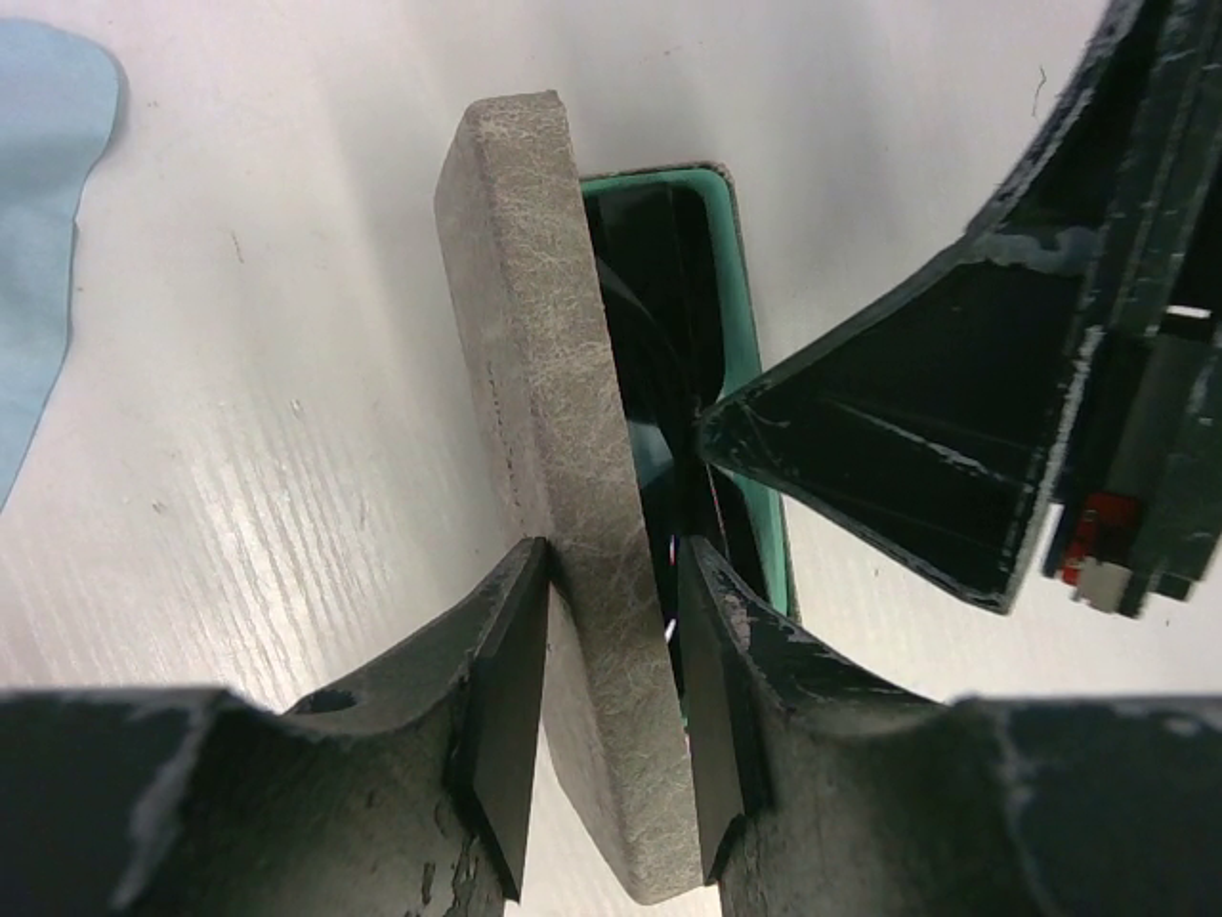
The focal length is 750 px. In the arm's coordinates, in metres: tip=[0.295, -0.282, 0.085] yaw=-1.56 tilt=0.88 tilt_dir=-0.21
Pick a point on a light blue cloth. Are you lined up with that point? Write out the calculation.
Light blue cloth: pixel (58, 77)
Going straight down, the gripper lands at: (611, 553)
Error right in the image ≈ -0.120 m
Error up in the image ≈ 0.109 m
Image right, in the arm's axes = (cos(yaw), sin(yaw)) = (cos(-1.56), sin(-1.56)) = (0.011, -1.000)
Image up, in the arm's axes = (-sin(yaw), cos(yaw)) = (1.000, 0.011)
Move = error right × image right + error up × image up = -0.120 × (0.011, -1.000) + 0.109 × (1.000, 0.011) = (0.108, 0.121) m
New position = tip + move = (0.295, -0.282) + (0.108, 0.121) = (0.403, -0.161) m
Distance to move = √(0.108² + 0.121²) = 0.162 m
Lined up (within 0.02 m)? 0.162 ≥ 0.02, so no
